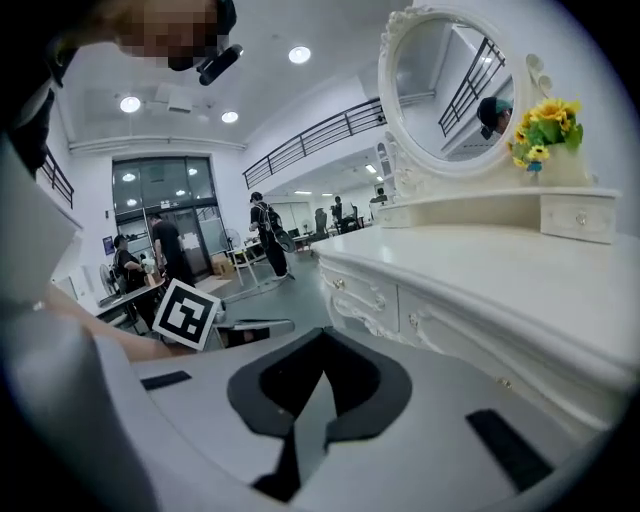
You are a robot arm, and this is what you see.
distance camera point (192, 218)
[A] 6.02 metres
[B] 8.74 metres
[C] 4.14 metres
C
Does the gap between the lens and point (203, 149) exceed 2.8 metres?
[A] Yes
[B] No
A
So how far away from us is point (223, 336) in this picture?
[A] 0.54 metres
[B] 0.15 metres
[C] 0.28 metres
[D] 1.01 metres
B
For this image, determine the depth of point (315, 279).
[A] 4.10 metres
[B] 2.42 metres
B
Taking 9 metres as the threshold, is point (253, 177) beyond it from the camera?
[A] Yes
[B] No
B
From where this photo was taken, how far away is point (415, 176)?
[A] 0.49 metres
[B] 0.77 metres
A
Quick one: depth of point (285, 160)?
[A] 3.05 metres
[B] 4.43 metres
B
